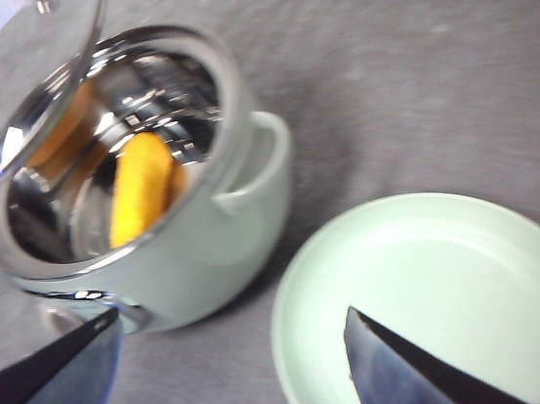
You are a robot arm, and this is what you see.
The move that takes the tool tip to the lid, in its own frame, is eight inches left, one inch up and twelve inches forward.
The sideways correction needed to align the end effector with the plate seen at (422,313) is five inches right.
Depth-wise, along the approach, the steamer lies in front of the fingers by six inches.
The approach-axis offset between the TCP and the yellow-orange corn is ten inches.
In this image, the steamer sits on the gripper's left.
